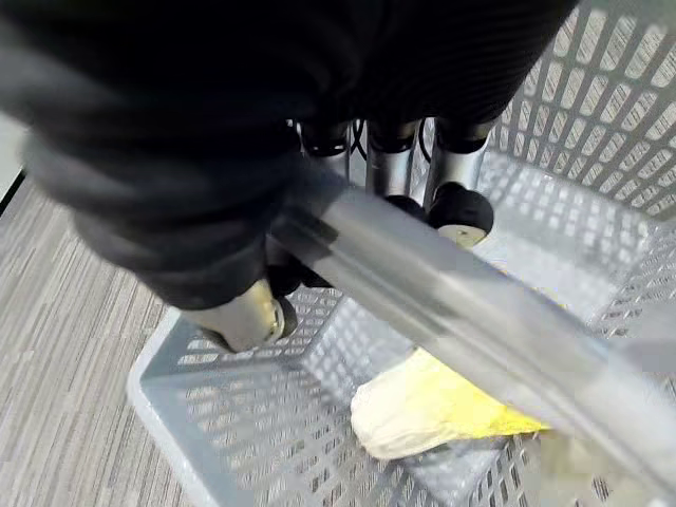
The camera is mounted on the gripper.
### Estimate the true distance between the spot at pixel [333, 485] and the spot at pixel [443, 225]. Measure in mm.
212

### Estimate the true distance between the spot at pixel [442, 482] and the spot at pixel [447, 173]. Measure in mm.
290

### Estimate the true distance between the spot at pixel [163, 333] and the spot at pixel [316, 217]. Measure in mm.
178

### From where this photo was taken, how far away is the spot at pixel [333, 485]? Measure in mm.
231

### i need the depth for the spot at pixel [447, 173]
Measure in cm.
12

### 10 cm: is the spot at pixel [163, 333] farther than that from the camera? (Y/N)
Y.

